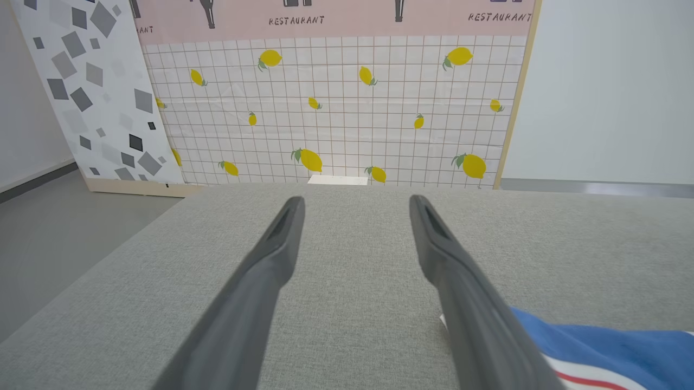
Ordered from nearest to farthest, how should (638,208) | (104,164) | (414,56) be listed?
1. (638,208)
2. (414,56)
3. (104,164)

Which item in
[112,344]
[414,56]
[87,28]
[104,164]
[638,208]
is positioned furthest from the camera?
[104,164]

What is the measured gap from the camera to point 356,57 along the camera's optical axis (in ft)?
2.707

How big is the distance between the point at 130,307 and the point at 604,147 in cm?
147.3

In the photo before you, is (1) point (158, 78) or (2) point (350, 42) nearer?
(2) point (350, 42)

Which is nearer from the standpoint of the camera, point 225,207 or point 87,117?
point 225,207

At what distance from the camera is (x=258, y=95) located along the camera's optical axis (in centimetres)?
92.5

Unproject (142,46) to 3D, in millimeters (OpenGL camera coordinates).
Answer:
(-713, 489, -899)

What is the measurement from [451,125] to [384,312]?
784 mm

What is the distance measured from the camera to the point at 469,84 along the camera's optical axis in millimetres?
815

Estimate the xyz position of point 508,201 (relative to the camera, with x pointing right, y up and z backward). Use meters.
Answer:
(0.258, -0.025, -0.412)

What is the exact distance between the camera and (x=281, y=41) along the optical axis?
832mm

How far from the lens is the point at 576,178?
3.521 feet

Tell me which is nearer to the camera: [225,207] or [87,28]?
[225,207]

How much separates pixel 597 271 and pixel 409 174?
0.731 m

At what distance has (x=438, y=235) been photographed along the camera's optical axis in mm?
88

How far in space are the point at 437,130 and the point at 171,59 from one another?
95.7 centimetres

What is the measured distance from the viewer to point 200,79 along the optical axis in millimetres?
927

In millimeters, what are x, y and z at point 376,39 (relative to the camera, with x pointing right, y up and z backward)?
(93, 444, -796)

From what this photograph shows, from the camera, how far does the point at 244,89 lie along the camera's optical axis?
0.920m

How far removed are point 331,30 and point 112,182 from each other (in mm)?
1261

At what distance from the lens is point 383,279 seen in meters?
0.271

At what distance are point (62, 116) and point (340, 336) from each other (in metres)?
1.565
